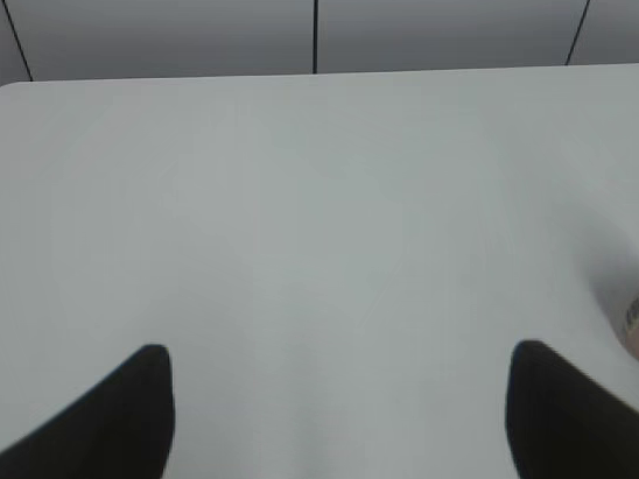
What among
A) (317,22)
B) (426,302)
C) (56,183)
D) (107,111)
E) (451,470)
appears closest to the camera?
(451,470)

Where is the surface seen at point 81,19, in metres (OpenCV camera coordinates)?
(-0.292, -0.271, 0.703)

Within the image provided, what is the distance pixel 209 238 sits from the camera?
509 millimetres

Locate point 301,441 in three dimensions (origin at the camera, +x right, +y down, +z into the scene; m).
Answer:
(-0.012, 0.132, 0.385)

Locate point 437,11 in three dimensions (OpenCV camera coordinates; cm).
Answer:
(15.3, -29.5, 73.1)

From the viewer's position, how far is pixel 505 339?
0.446m

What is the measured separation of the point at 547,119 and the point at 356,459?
463 millimetres

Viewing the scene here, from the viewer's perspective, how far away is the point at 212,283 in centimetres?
47.3

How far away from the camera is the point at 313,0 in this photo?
707 mm

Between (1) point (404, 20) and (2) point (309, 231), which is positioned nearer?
(2) point (309, 231)

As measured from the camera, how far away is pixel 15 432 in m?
0.385

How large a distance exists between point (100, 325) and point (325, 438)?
19.1 cm

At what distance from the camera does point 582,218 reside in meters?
0.553

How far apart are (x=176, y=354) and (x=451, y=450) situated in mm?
204

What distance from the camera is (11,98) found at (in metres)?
0.645

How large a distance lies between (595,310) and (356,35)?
0.461m

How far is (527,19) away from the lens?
29.52 inches

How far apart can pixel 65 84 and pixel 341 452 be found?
527 mm

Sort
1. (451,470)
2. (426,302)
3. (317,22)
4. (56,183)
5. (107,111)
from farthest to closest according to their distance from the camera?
(317,22) → (107,111) → (56,183) → (426,302) → (451,470)

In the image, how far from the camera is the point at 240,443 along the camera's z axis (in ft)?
1.255

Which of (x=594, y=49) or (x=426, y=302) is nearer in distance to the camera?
(x=426, y=302)

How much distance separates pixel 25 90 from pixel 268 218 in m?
0.348

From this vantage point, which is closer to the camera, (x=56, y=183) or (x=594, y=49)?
(x=56, y=183)
